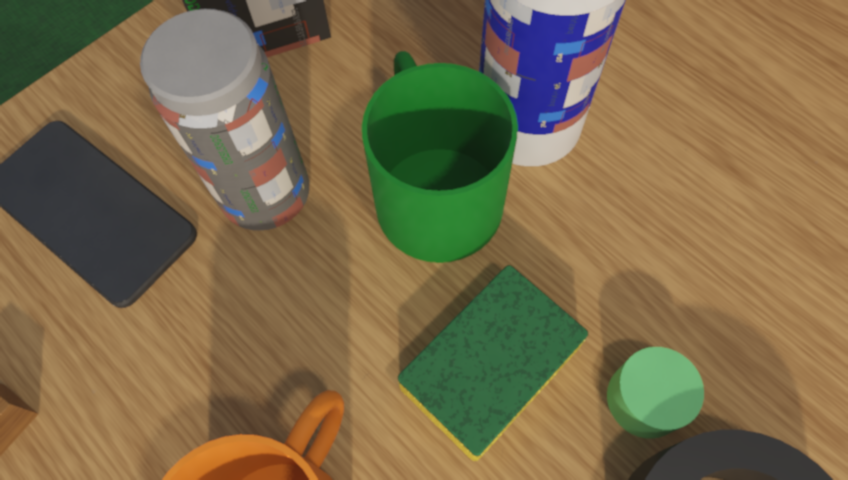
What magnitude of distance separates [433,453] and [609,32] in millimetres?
257

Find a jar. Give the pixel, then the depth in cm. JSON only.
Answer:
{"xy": [227, 116], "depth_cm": 35.1}

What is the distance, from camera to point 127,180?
0.478 m

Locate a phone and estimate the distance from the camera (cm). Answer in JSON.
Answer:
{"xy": [92, 213], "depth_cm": 46.8}

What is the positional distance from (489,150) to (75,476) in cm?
31.8

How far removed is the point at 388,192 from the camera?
39.1cm

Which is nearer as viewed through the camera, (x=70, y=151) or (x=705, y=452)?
(x=705, y=452)

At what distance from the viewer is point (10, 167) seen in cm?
48.4

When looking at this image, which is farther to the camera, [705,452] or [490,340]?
[490,340]

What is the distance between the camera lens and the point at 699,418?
414mm

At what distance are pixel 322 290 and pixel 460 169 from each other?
12.5cm

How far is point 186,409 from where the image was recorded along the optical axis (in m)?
0.423

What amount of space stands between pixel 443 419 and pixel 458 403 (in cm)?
1.2

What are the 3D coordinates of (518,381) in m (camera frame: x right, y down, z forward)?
(0.054, 0.080, 0.397)

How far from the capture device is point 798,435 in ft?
1.343

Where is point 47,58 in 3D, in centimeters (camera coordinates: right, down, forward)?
(-92.0, -44.3, 171.1)

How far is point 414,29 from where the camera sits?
1.760 ft

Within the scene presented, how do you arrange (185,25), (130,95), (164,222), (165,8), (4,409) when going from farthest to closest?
(165,8), (130,95), (164,222), (4,409), (185,25)

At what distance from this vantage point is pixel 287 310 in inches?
17.59
